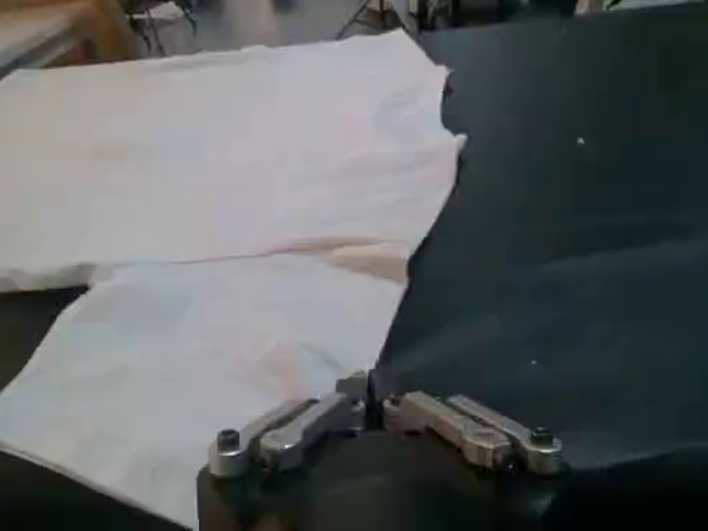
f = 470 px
Operator: Is point [655, 237] nearer than 30 centimeters to the camera or not? Write 1 for yes and 0 for no.
Robot: 1
Operator: Which one is closer up, point [643, 227] or point [671, 146]? Reply in plain English.
Robot: Point [643, 227] is nearer the lens.
Operator: Need depth of point [584, 243] from the camera. In cm, please. Reply in plain English.
Robot: Approximately 24.4 centimeters.
Operator: Is point [685, 205] in front of point [679, 140], as seen from the camera? Write 1 for yes and 0 for no.
Robot: 1
